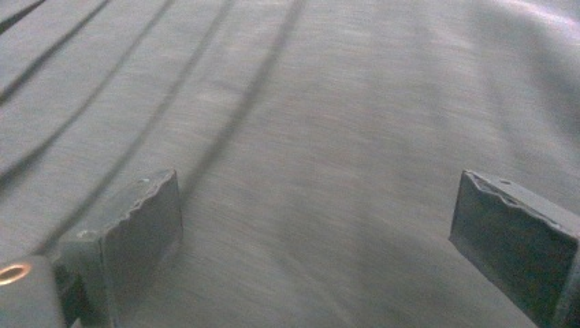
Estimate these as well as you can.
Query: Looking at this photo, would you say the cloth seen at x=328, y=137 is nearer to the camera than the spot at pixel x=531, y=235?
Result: nope
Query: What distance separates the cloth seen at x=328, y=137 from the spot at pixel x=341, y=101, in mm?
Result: 25 mm
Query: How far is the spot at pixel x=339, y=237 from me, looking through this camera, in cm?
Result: 13.6 cm
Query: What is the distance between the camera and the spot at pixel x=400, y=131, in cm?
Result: 15.8 cm
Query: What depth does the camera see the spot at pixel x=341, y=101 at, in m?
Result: 0.171 m
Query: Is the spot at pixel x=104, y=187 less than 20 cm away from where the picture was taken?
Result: yep
